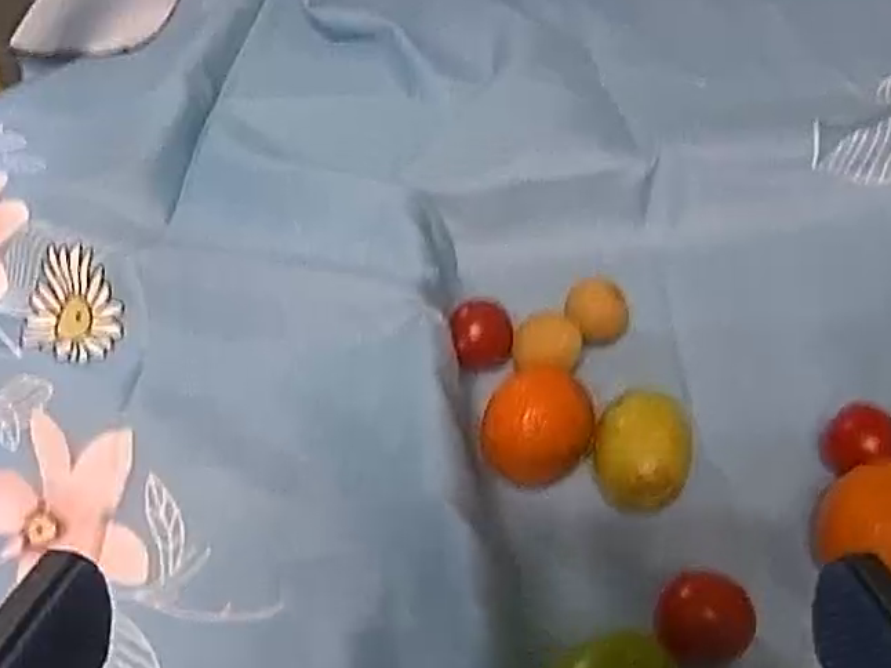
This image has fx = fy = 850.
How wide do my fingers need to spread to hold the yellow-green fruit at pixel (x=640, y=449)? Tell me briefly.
Maybe 3.5 cm.
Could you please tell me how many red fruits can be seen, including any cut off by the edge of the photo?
There are three red fruits in view.
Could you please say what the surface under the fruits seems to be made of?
It seems to be made of creased fabric.
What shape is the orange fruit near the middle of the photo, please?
Round, like a ball
